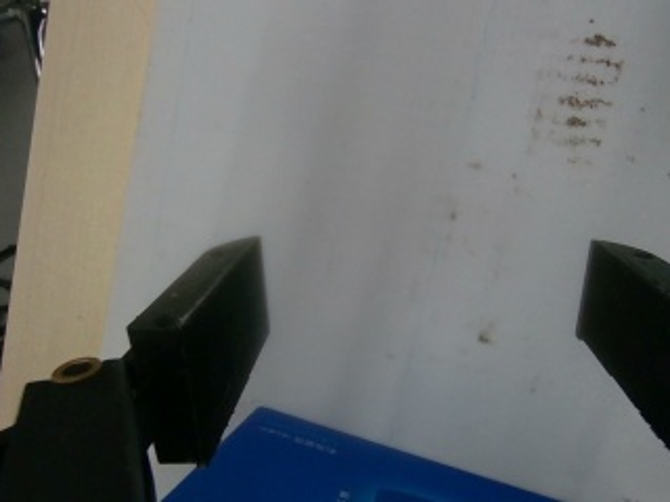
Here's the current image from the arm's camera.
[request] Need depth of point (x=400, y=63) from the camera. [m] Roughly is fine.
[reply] about 0.26 meters
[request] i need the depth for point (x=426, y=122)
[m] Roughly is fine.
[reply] about 0.26 meters
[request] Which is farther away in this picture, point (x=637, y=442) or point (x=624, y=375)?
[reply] point (x=637, y=442)
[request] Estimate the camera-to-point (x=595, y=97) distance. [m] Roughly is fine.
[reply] about 0.24 meters
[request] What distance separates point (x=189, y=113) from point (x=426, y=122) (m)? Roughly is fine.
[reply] about 0.15 meters
